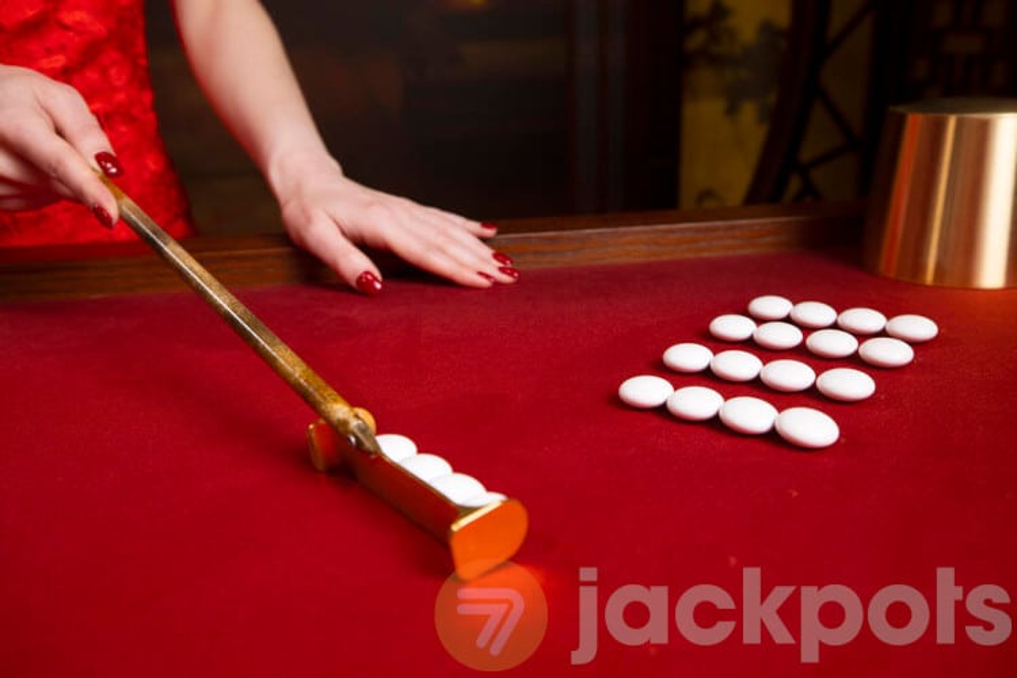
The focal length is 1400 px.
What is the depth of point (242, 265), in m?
0.909
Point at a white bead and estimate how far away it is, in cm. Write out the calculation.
Location: (807, 427)
Edges: (776, 421), (840, 434)
Size in the image = sqrt((840 - 776)^2 + (434 - 421)^2) = 65 px
True size ≈ 3.0 cm
Depth = focal length * true size / size in the image = 1400 * 3.0 / 65 = 64.6 cm
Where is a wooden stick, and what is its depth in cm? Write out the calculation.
Location: (248, 327)
Edges: (99, 175), (379, 452)
Size in the image = sqrt((379 - 99)^2 + (452 - 175)^2) = 394 px
True size ≈ 19.2 cm
Depth = focal length * true size / size in the image = 1400 * 19.2 / 394 = 68.2 cm
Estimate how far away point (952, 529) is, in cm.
58.2
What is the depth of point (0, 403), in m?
0.728
